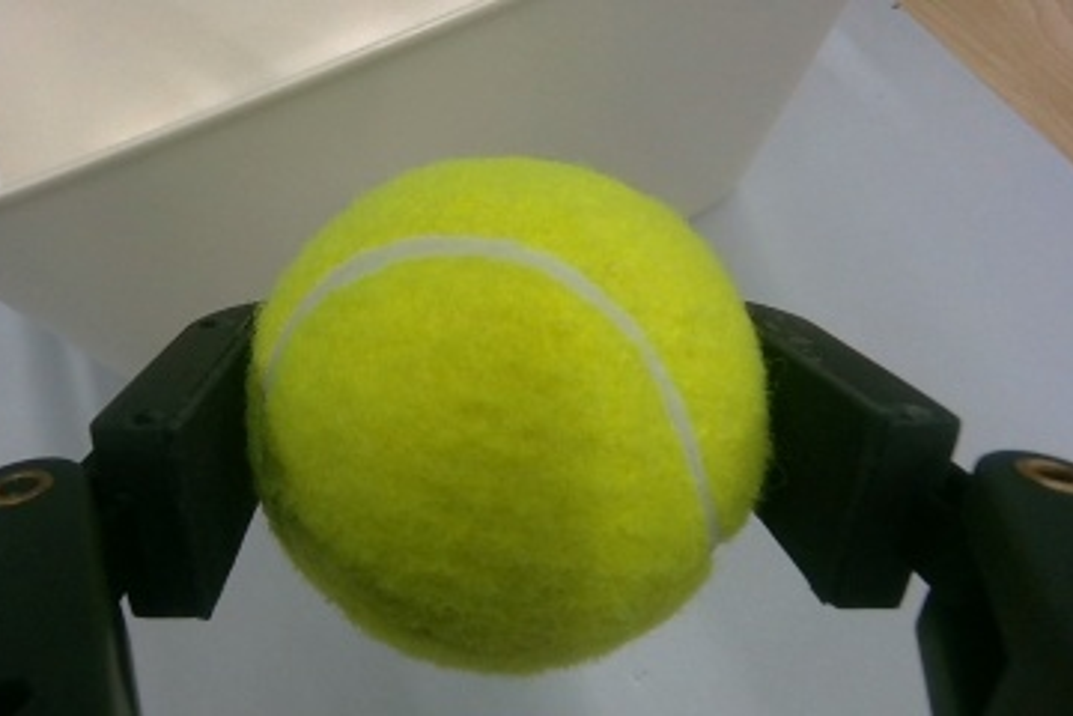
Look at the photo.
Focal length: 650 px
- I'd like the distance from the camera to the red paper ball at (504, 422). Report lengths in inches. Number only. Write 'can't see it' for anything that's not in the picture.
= can't see it
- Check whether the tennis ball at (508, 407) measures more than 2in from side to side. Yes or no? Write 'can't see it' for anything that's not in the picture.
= yes
